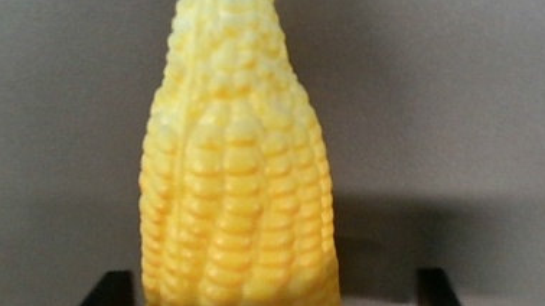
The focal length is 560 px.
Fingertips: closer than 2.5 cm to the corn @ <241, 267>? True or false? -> False.
